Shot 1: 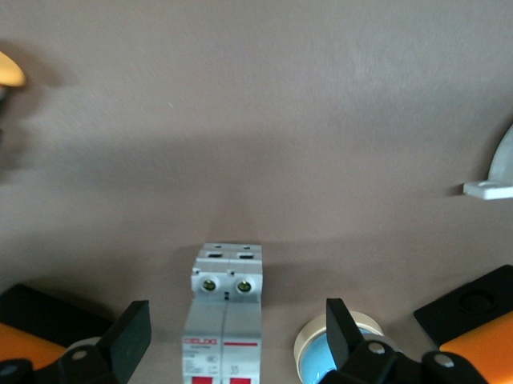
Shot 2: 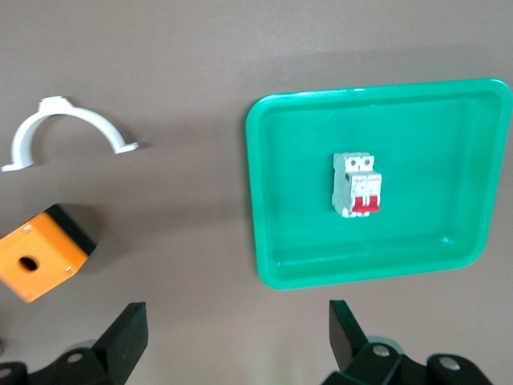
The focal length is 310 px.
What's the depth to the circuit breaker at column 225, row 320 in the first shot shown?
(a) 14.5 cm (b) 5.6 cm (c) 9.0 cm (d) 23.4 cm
(a) 14.5 cm
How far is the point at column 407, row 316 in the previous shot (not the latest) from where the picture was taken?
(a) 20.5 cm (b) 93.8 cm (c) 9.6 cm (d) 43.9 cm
(a) 20.5 cm
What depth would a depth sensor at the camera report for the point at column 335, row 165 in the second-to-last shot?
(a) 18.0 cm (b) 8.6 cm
(a) 18.0 cm
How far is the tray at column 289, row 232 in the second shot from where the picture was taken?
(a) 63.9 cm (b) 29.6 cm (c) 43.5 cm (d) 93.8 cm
(c) 43.5 cm
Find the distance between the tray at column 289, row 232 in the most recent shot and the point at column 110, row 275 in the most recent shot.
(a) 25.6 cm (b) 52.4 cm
(a) 25.6 cm
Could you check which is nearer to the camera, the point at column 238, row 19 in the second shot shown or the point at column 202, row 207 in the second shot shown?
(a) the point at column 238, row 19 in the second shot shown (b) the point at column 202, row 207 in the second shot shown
(a) the point at column 238, row 19 in the second shot shown
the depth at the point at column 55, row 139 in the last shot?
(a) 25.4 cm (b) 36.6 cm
(b) 36.6 cm
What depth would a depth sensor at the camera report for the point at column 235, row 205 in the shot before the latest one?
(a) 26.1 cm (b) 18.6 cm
(b) 18.6 cm
